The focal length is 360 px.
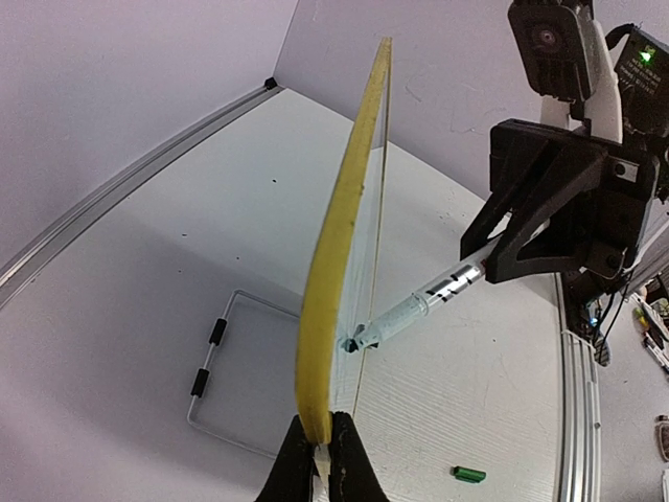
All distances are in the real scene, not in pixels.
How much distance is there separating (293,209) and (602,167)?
406 millimetres

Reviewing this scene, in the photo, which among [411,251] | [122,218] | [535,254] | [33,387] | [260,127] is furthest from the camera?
[260,127]

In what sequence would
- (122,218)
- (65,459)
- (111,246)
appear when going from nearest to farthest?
(65,459), (111,246), (122,218)

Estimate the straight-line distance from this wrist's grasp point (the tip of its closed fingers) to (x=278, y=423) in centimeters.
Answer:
24.9

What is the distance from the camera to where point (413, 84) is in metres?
0.661

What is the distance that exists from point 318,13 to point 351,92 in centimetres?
19.0

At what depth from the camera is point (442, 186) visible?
688 mm

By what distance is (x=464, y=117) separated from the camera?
0.663 metres

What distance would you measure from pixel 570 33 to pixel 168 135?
55.5 cm

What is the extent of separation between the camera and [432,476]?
0.315m

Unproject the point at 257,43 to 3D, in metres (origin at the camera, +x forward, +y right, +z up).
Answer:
(0.609, -0.132, 0.391)

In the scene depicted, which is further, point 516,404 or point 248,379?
point 516,404

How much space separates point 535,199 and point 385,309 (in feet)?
1.057

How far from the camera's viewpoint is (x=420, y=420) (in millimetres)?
356

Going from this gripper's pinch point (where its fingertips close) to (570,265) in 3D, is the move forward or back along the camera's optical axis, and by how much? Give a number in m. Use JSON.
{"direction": "forward", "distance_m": 0.061}

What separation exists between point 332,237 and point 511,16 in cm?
14.7

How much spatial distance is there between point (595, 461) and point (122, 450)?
625mm

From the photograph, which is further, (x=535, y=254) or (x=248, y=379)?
(x=248, y=379)

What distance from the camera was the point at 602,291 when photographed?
532 millimetres

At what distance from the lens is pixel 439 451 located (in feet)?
1.108

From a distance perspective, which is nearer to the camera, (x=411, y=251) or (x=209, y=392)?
(x=209, y=392)

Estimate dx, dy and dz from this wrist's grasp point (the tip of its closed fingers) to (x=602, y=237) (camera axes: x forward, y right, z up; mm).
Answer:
(59, 149, 56)

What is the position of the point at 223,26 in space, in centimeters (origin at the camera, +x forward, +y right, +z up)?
(47.6, -16.2, 34.5)

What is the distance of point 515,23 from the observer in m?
0.126

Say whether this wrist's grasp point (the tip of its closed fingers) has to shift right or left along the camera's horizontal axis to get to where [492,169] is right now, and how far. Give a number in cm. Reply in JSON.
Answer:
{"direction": "right", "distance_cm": 10.1}

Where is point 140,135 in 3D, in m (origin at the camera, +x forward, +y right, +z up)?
(0.452, -0.268, 0.158)

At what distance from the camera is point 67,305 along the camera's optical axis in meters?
0.298
